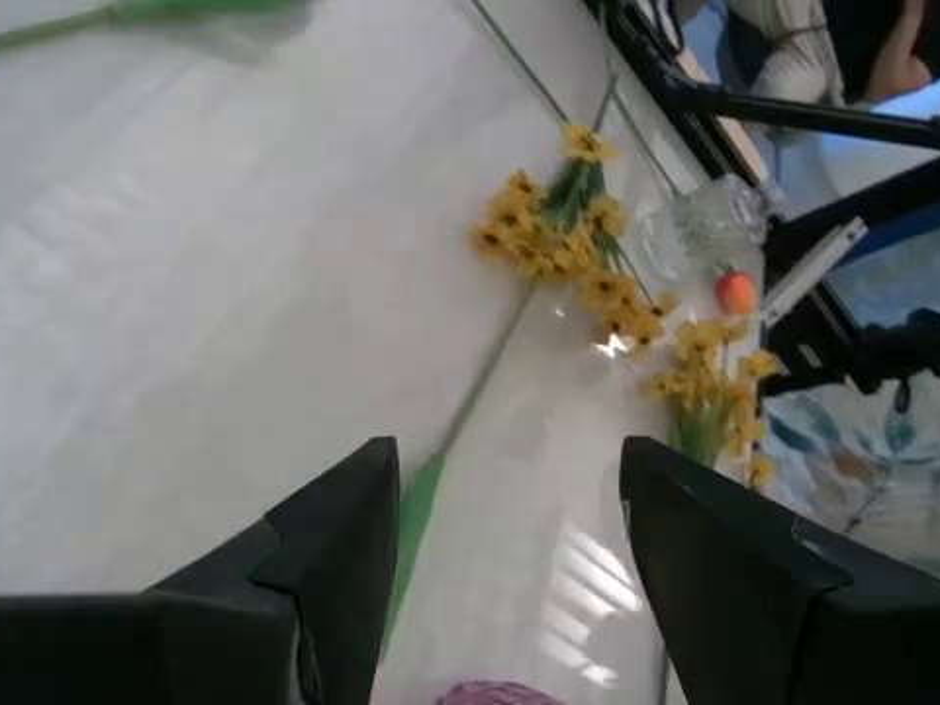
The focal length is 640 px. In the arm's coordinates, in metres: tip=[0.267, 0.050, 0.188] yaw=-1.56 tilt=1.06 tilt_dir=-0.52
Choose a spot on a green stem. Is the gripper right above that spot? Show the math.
Green stem: at (4, 42)
Where the gripper would land: (141, 593)
Error right in the image ≈ -0.107 m
Error up in the image ≈ 0.199 m
Image right, in the arm's axes = (cos(yaw), sin(yaw)) = (cos(-1.56), sin(-1.56)) = (0.011, -1.000)
Image up, in the arm's axes = (-sin(yaw), cos(yaw)) = (1.000, 0.011)
Move = error right × image right + error up × image up = -0.107 × (0.011, -1.000) + 0.199 × (1.000, 0.011) = (0.198, 0.109) m
Target = tip + move = (0.267, 0.050) + (0.198, 0.109) = (0.465, 0.159) m
Length of the move = √(0.198² + 0.109²) = 0.226 m
Lined up (within 0.02 m)? 0.226 ≥ 0.02, so no
